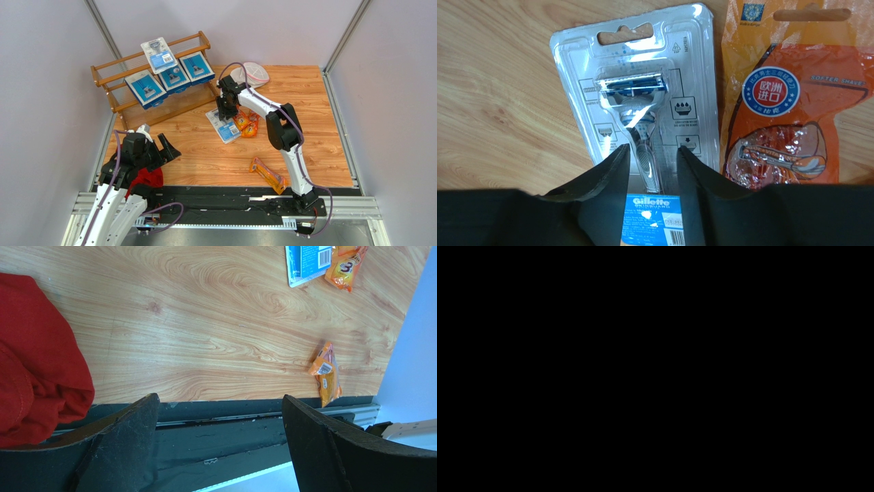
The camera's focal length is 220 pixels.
Q: Report the distance the crumpled red cloth at (35, 359) lies ahead of the fingertips along the gripper's heading. Tell me briefly.
A: Roughly 40 mm.
Q: Do we move right or left to line up with the crumpled red cloth at (35, 359)? Answer in a sentence.
A: I'm going with left.
